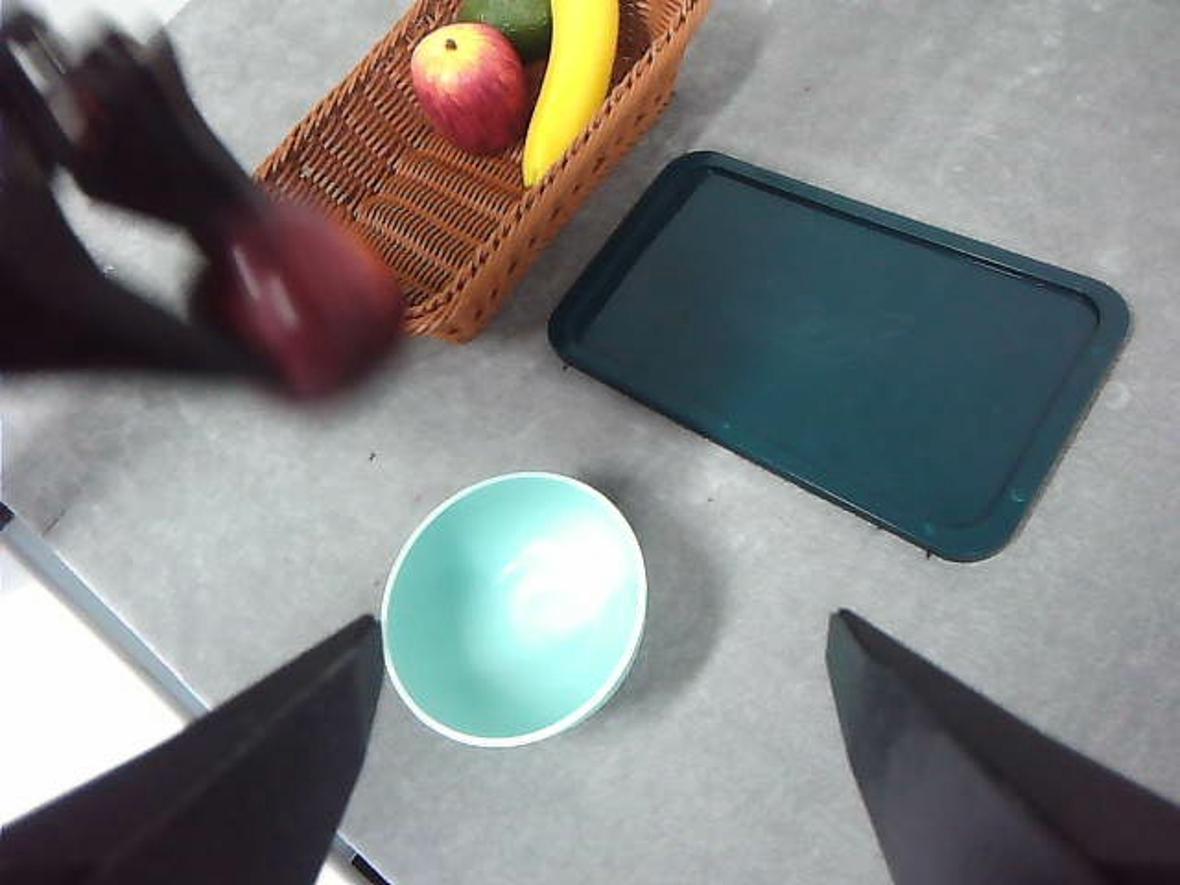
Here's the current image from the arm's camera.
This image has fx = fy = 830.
1. Which one's further back, the teal bowl near x=515, y=607 or the plum near x=303, y=295?
teal bowl
2. what length is the dark flat tray near x=850, y=351
Report lengths in meters.
0.269
3. what is distance of the dark flat tray near x=850, y=351 to the camera
Report lengths in meters.
0.430
